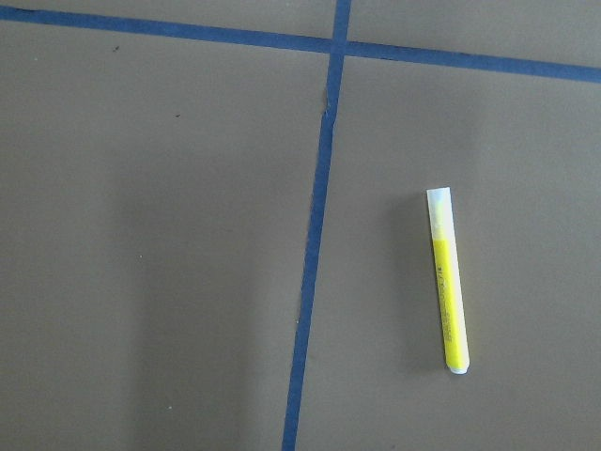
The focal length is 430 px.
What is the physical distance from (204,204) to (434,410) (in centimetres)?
22.9

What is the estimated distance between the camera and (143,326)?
326 mm

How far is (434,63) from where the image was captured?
307mm

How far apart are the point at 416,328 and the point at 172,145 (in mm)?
224

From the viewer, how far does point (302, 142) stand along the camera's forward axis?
1.030 ft

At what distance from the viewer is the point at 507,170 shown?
310 mm

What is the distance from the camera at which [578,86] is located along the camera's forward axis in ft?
1.001

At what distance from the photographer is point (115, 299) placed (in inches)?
12.82

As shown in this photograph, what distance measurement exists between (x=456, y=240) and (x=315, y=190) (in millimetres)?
109

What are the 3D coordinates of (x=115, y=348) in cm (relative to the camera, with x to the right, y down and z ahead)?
(-14.0, 9.4, 32.8)

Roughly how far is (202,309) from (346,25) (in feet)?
0.757

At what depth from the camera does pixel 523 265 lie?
314mm

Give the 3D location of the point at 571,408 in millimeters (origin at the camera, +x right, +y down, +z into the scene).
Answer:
(200, 136, 320)

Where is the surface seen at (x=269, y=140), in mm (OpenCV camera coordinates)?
(-23, -61, 315)

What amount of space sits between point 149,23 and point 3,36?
0.110m

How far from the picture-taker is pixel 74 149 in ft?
1.049

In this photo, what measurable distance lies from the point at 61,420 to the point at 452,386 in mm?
298

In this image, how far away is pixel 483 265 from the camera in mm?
315
